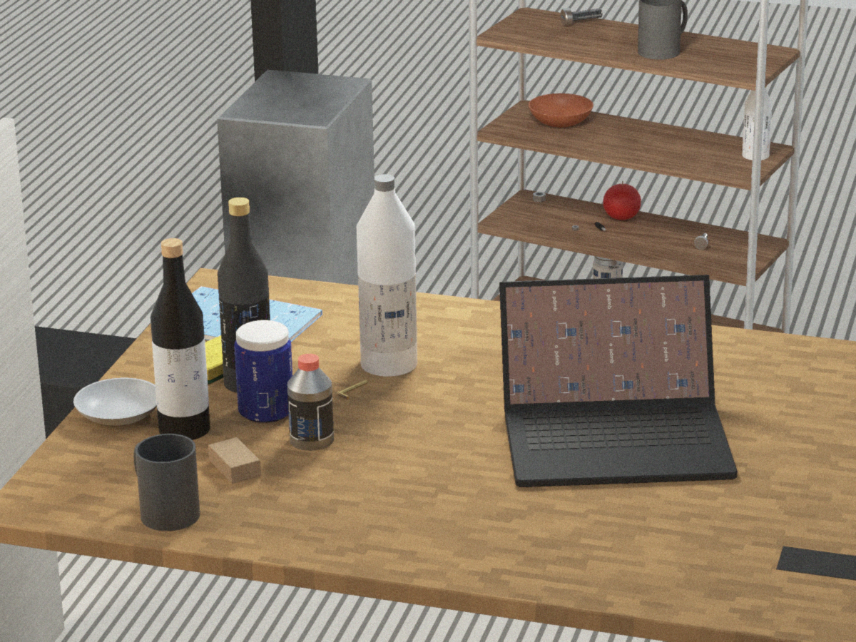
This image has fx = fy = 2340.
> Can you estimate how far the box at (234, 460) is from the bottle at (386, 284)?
0.39 meters
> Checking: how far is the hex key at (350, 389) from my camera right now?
3.55 meters
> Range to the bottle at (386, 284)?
3.52 meters
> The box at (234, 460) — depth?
3.31 meters
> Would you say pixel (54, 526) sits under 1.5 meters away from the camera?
no
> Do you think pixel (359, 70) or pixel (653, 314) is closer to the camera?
pixel (653, 314)
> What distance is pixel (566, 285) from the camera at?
3.48 meters
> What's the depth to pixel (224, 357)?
3.54 meters
